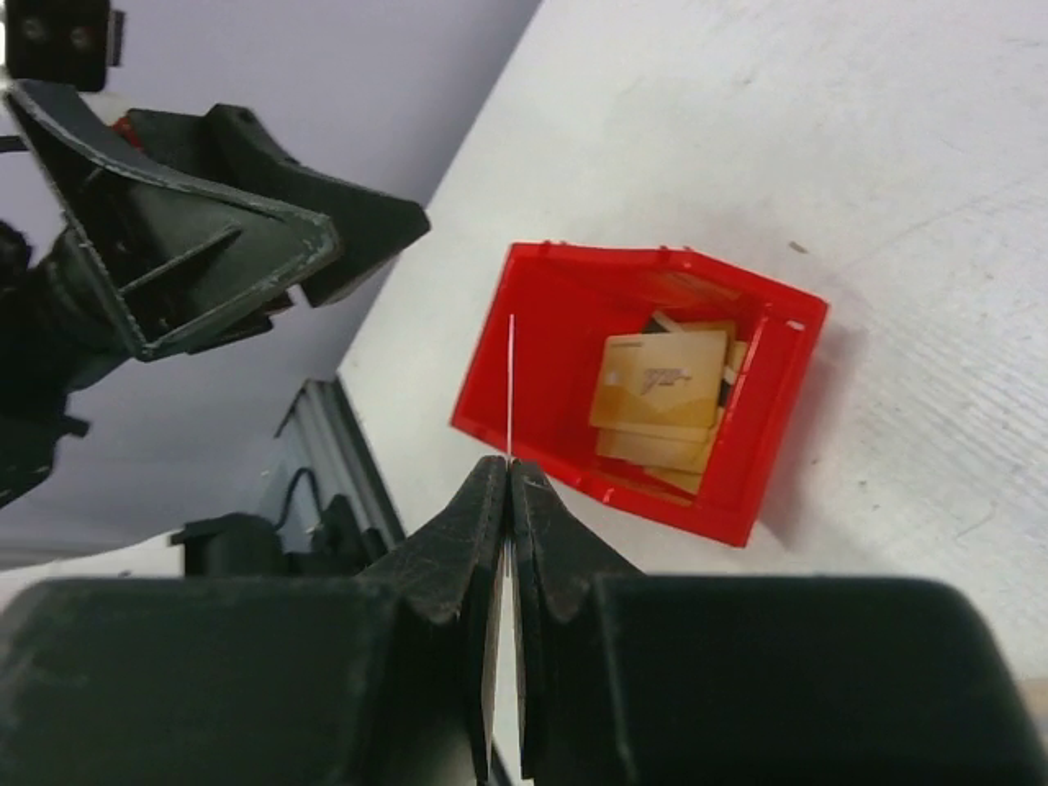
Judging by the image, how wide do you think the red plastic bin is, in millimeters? Approx. 119 mm.
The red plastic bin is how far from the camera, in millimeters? Approx. 400 mm.
